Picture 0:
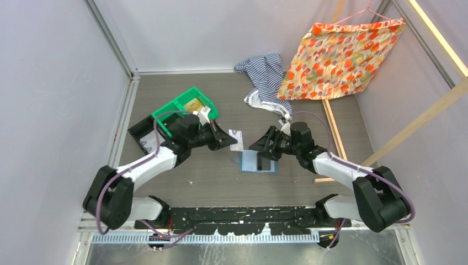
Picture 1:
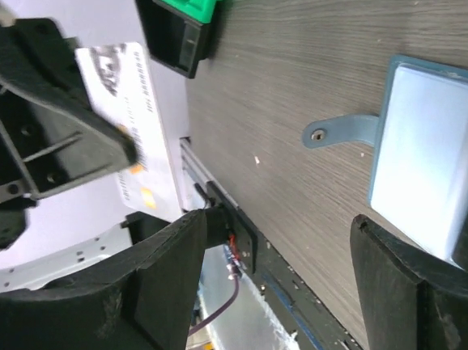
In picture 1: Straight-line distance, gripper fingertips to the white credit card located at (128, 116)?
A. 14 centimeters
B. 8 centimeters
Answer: B.
